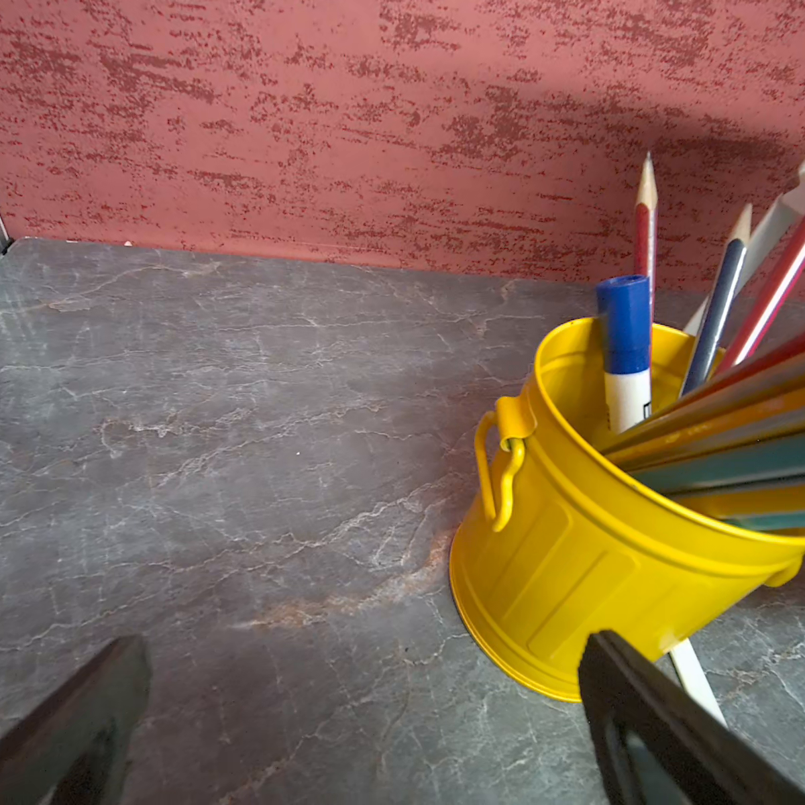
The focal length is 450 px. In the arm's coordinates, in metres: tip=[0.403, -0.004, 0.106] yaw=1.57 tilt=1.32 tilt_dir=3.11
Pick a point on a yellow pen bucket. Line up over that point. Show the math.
Yellow pen bucket: at (577, 555)
Going straight down, the gripper lands at: (328, 774)
Gap right in the image ≈ 0.069 m
Gap up in the image ≈ 0.037 m
Image right, in the arm's axes = (cos(yaw), sin(yaw)) = (cos(1.57), sin(1.57)) = (0.001, 1.000)
Image up, in the arm's axes = (-sin(yaw), cos(yaw)) = (-1.000, 0.001)
Move = gap right × image right + gap up × image up = 0.069 × (0.001, 1.000) + 0.037 × (-1.000, 0.001) = (-0.037, 0.069) m
Target = tip + move = (0.403, -0.004) + (-0.037, 0.069) = (0.366, 0.065) m
Distance to move = √((-0.037)² + 0.069²) = 0.078 m
Already lined up (within 0.02 m)? 0.078 ≥ 0.02, so no
